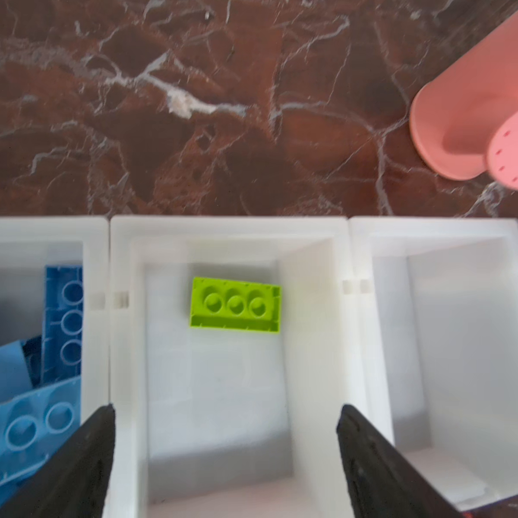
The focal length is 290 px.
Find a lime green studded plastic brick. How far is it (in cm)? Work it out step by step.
Location: (229, 304)
Edge pixels: (191, 302), (280, 308)
Apparent size = sqrt((280 - 191)**2 + (308 - 302)**2) = 89 px
Real size ~ 6.3 cm
Depth = focal length * real size / apparent size = 290 * 6.3 / 89 = 20.5 cm
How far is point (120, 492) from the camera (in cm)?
11.5
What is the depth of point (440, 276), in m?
0.223
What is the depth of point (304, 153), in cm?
24.7
